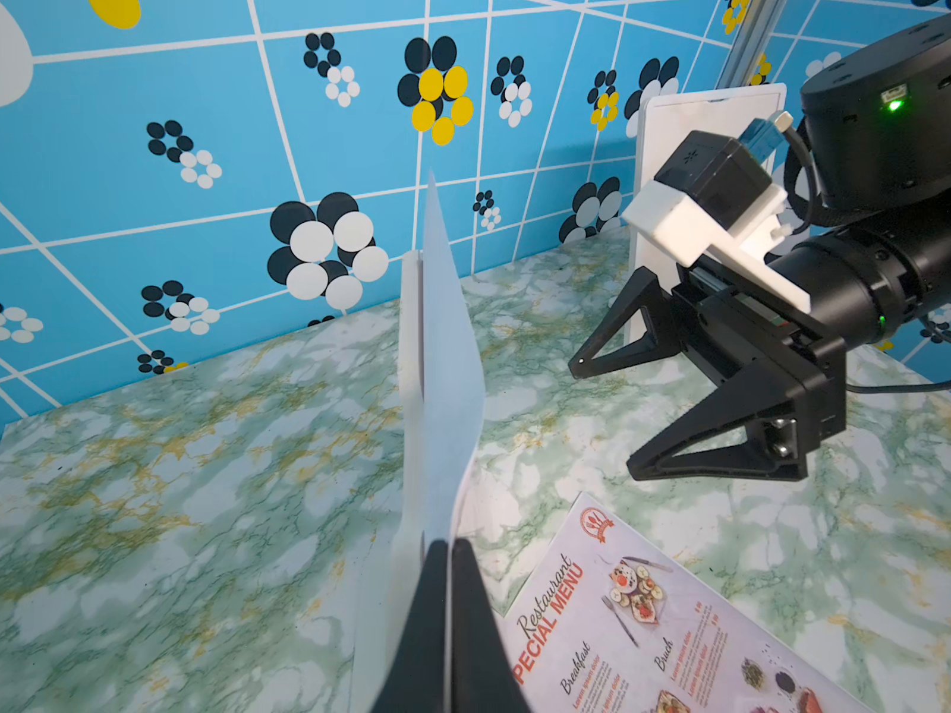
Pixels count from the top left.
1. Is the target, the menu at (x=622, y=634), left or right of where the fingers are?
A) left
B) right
B
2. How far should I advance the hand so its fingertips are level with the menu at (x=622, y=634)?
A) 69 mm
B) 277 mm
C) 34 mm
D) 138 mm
D
